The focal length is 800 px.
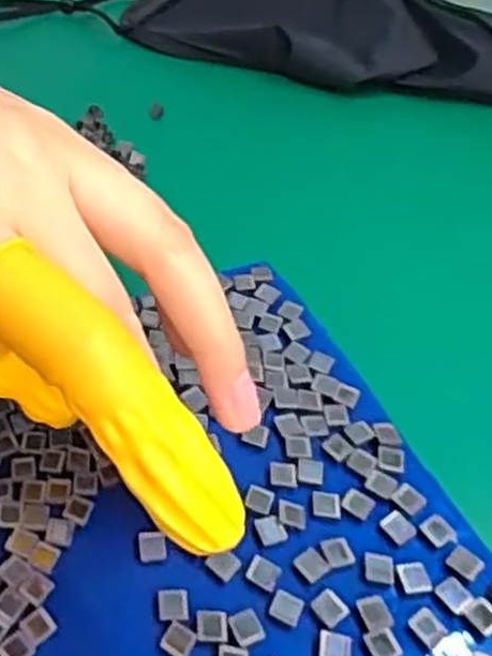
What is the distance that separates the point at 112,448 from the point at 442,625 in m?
0.09

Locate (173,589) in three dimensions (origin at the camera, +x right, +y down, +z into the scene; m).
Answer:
(-0.018, 0.055, 0.190)

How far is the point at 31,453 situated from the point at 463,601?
102 millimetres

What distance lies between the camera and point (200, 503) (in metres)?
0.15

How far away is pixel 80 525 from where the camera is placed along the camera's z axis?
0.20 m

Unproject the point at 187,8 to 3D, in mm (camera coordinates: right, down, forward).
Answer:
(-27, -150, 356)

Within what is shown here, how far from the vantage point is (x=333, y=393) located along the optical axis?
0.23 m

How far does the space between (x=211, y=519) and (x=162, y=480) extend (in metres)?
0.01

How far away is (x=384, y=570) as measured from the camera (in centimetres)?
20.0

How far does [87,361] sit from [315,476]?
0.09 m

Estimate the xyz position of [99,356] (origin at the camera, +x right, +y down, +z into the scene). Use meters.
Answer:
(-0.027, 0.005, 0.146)

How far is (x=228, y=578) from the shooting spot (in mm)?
193

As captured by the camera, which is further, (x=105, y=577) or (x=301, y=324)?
(x=301, y=324)

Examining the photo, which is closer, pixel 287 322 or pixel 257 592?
pixel 257 592

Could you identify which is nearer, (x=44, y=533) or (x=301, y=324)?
(x=44, y=533)

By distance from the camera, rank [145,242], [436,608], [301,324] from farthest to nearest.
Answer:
1. [301,324]
2. [436,608]
3. [145,242]

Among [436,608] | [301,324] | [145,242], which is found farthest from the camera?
[301,324]

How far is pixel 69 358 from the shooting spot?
146 mm

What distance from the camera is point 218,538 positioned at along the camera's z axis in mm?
156

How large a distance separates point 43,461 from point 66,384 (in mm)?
65

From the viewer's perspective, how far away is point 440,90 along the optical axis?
0.34m

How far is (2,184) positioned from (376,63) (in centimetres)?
22.5

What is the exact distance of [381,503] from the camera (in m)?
0.21
